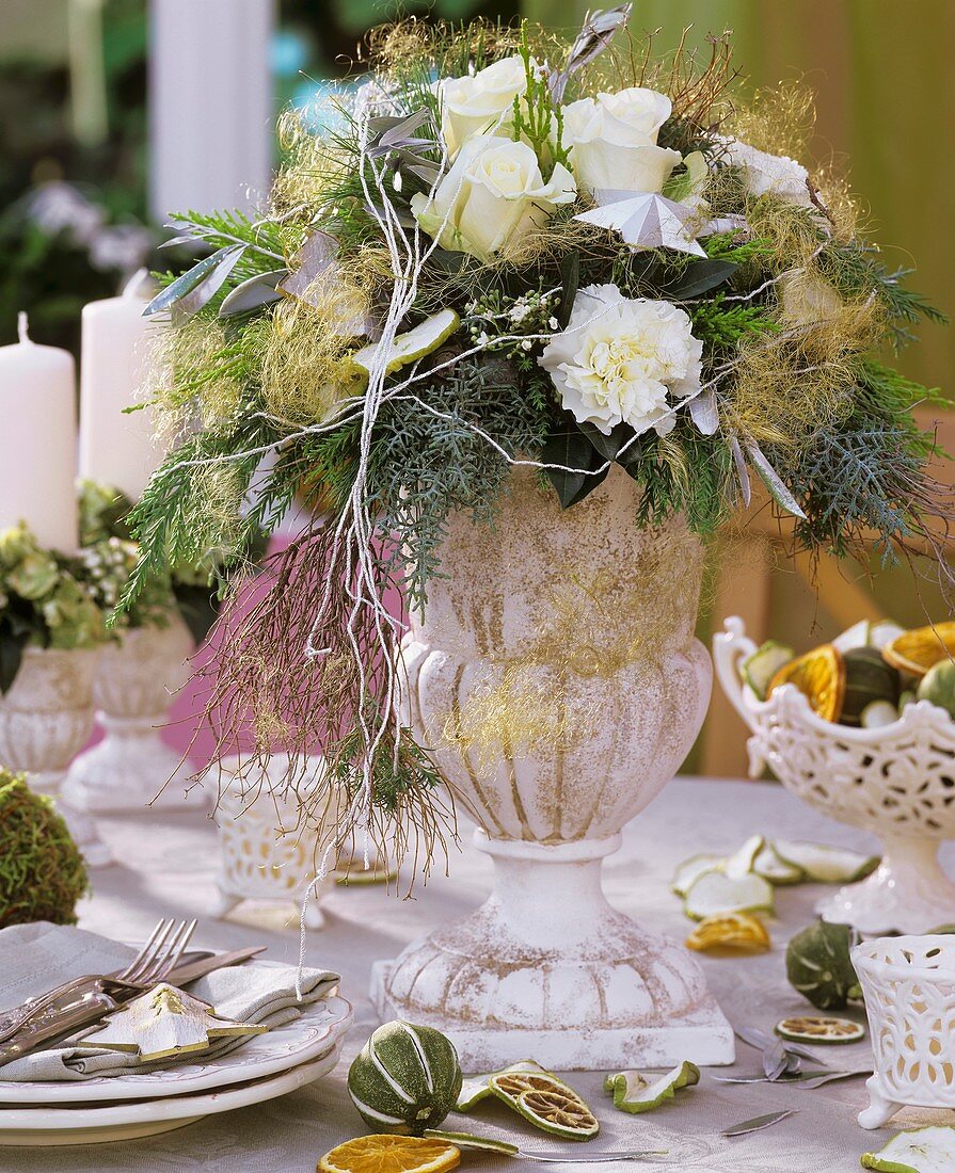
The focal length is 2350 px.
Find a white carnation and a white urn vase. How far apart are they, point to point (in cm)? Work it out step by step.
White carnation: pixel (624, 360), depth ≈ 95.9 cm
White urn vase: pixel (560, 777), depth ≈ 103.7 cm
Difference in the image plane ≈ 17.8 cm
Depth difference = 103.7 - 95.9 = 7.8 cm
Distance = sqrt(difference in the image plane^2 + depth difference^2) = sqrt(17.8^2 + 7.8^2) = 19.4 cm
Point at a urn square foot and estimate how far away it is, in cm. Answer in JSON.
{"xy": [575, 1042], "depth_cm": 103.3}
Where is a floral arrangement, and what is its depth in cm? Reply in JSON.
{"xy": [515, 352], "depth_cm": 97.2}
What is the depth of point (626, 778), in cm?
104.7
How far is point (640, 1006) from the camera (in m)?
1.050
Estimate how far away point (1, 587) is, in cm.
126.0
